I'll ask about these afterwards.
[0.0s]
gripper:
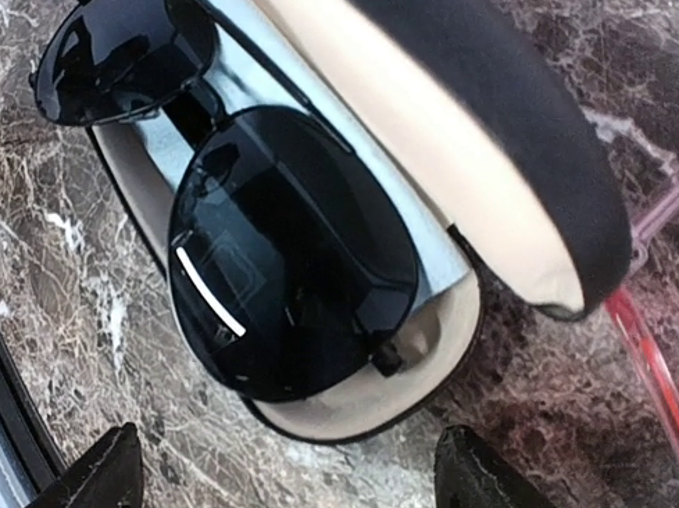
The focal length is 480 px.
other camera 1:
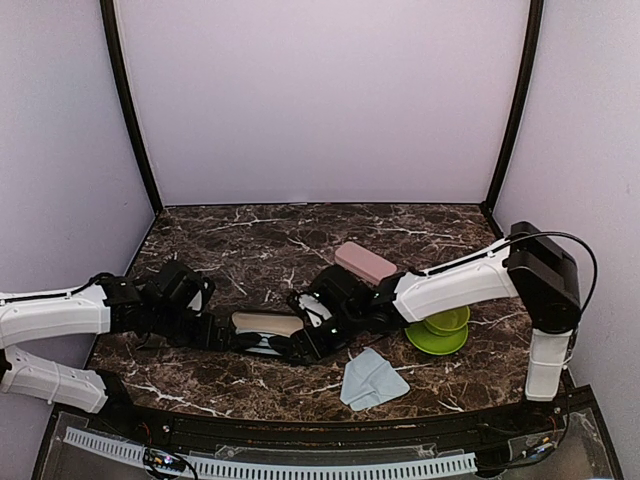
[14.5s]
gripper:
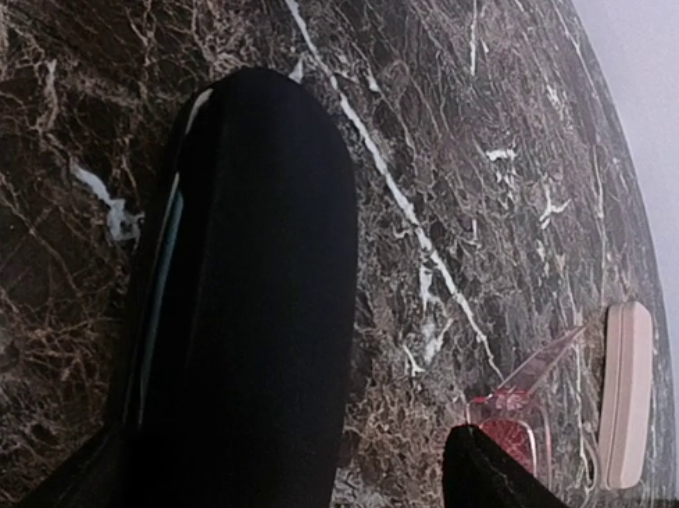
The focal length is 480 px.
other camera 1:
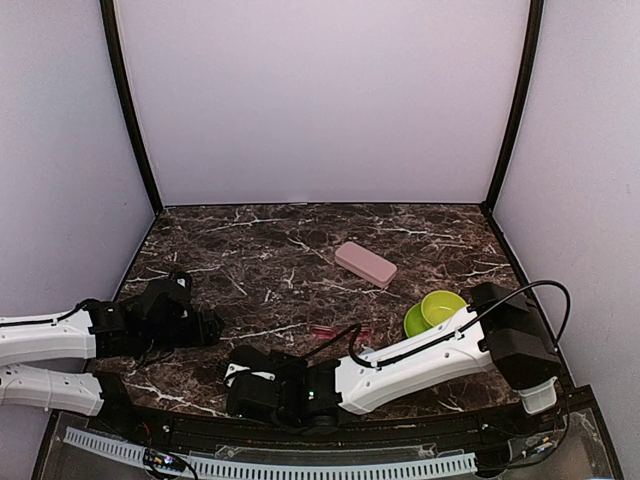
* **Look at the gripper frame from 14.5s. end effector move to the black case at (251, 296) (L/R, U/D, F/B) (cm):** 0.9 to the left, 1.9 up, 3.3 forward
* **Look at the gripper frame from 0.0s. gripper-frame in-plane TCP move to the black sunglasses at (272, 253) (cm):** 0.3 to the left, 3.9 up
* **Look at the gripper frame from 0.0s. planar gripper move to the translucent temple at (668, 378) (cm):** 8.7 to the right, 1.9 up
